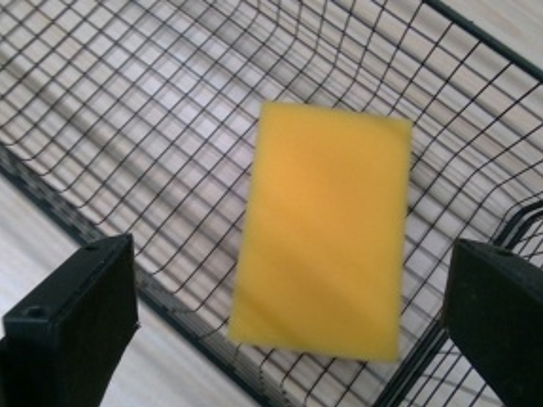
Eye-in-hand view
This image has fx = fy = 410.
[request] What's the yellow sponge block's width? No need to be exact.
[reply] 7 centimeters
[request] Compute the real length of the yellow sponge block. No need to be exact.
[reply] 10 centimeters
